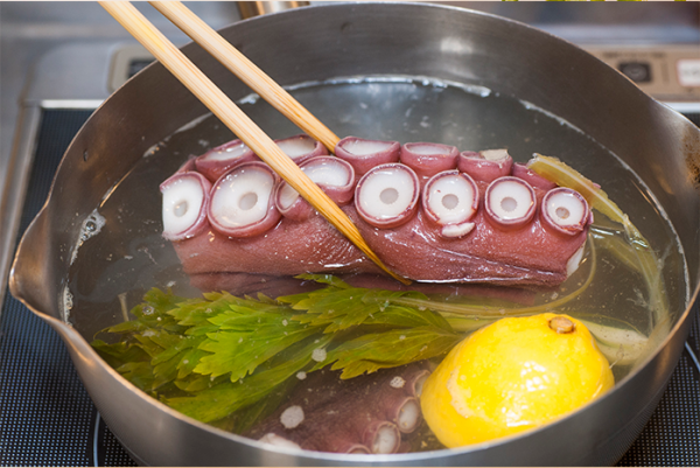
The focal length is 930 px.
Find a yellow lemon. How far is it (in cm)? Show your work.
Position in the image: (512, 379)
Opposite edges: (424, 412), (596, 347)
Size in pixels = √((596 - 424)² + (412 - 347)²) = 184 px
Real size ≈ 6.8 cm
Depth = focal length · real size / size in pixels = 930 · 6.8 / 184 = 34.4 cm
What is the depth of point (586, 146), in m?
0.451
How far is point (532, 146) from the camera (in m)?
0.452
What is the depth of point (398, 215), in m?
0.392
